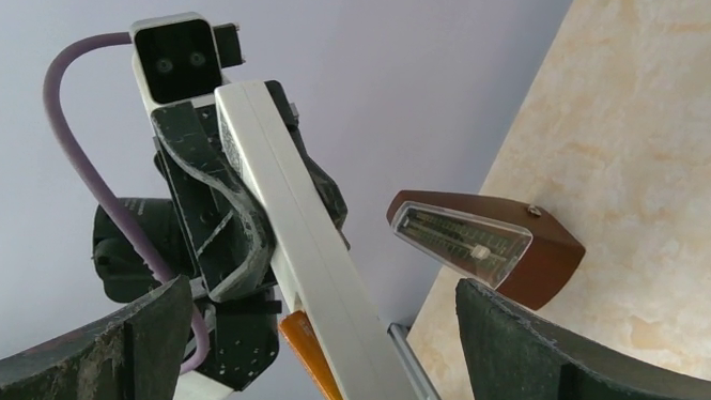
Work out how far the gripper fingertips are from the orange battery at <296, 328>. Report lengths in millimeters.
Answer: 16 mm
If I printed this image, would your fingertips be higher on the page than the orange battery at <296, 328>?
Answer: yes
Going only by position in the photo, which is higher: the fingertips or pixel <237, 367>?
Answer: the fingertips
